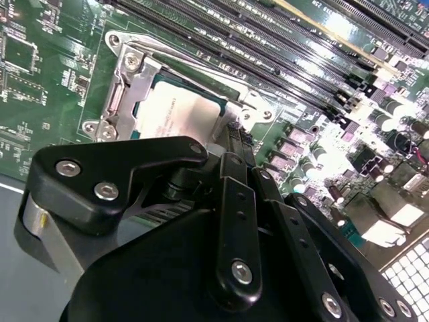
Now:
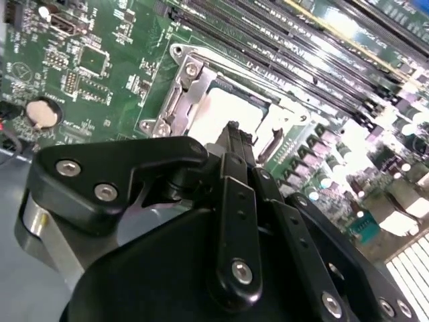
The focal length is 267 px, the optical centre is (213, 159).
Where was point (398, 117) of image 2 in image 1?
[377, 112]
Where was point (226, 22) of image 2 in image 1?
[167, 4]
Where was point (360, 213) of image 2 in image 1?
[342, 222]
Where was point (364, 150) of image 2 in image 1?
[342, 151]
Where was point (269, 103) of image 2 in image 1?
[227, 98]
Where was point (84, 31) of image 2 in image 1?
[4, 19]
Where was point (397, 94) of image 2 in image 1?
[372, 83]
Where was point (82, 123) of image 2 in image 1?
[18, 127]
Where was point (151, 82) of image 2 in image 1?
[89, 77]
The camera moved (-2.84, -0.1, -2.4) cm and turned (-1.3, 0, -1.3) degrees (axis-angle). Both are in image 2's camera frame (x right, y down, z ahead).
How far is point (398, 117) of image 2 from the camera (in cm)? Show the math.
Match in image 1: (377, 112)
Lens distortion: small
Without the rotation = (377, 112) rotated by (1.3, 0, 1.3) degrees = (379, 109)
Disparity in x = 379 - 398 = -19 px
Pixels from centre = 379 - 213 = 166 px
Depth = (focal length * move right - pixels from centre * move ahead) / disparity = (267 * (-2.84) - 166 * (-2.4)) / (-19) = (-758.28 - (-398.4)) / (-19) = -359.88 / (-19) = 18.9 cm
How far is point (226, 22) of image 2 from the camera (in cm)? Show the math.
Match in image 1: (167, 4)
Lens distortion: small
Without the rotation = (167, 4) rotated by (1.3, 0, 1.3) degrees = (170, -5)
Disparity in x = 170 - 226 = -56 px
Pixels from centre = 170 - 213 = -43 px
Depth = (focal length * move right - pixels from centre * move ahead) / disparity = (267 * (-2.84) - (-43) * (-2.4)) / (-56) = (-758.28 - 103.2) / (-56) = -861.48 / (-56) = 15.4 cm
